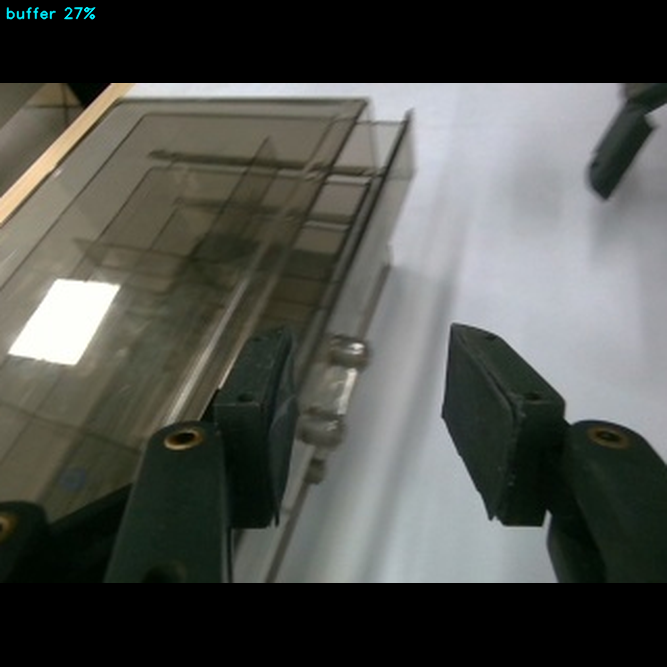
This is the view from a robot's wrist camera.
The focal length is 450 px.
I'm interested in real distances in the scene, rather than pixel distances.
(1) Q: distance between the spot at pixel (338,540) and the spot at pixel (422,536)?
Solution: about 0.036 meters
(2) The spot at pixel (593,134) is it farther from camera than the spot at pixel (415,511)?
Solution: yes
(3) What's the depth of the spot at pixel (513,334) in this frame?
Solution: about 0.231 meters
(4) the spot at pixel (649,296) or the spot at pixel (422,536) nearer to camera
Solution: the spot at pixel (422,536)
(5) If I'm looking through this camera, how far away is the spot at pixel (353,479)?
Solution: about 0.208 meters
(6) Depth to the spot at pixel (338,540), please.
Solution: about 0.196 meters
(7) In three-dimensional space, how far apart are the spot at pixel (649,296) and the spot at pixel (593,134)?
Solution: about 0.126 meters
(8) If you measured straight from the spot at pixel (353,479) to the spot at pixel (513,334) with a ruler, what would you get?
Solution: about 0.109 meters
